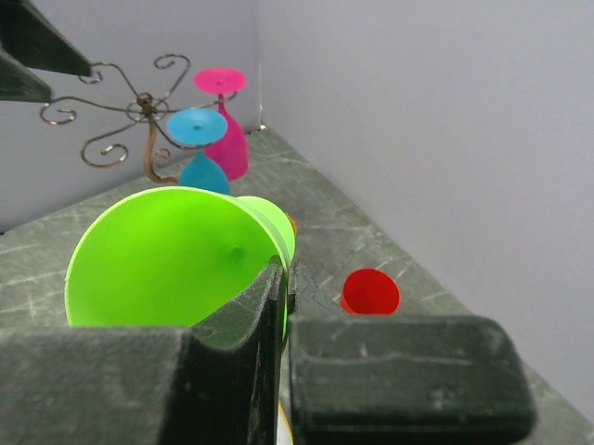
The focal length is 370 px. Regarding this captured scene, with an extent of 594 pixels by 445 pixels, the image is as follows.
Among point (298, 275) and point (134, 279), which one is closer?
point (298, 275)

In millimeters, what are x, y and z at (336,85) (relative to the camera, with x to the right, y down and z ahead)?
(65, -268, 726)

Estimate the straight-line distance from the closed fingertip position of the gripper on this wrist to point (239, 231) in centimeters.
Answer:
5.1

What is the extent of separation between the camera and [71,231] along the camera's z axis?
0.748m

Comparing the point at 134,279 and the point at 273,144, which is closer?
the point at 134,279

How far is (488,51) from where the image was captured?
0.465 metres

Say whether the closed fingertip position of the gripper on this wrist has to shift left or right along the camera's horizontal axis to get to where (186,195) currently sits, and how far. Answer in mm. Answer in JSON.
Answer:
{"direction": "left", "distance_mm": 45}

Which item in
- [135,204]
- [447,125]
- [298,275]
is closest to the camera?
[298,275]

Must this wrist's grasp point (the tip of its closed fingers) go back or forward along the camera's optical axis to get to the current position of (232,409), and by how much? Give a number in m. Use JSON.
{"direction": "back", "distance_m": 0.110}

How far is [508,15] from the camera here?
1.415ft

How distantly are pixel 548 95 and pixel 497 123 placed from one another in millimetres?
72

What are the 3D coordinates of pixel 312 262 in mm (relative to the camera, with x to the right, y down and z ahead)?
(17, 88, 749)

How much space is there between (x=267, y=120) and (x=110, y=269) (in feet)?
3.014

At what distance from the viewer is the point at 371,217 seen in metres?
0.833

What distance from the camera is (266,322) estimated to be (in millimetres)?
80

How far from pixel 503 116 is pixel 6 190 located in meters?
0.894

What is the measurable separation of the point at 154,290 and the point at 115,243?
32 mm

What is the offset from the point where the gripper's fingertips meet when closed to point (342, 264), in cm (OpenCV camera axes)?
(8.1, 7.5, 60.4)

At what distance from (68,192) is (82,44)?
12.97 inches

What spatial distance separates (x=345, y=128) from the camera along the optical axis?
76.3 centimetres

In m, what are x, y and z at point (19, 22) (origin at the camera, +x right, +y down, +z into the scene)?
(-0.231, -0.160, 0.293)

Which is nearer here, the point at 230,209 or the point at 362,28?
the point at 230,209

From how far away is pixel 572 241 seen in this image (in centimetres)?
48.7

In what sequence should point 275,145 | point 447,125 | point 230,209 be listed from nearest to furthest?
point 230,209
point 447,125
point 275,145

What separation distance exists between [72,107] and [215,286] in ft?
2.255

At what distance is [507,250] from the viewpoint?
580 millimetres

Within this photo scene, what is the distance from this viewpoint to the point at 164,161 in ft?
2.962
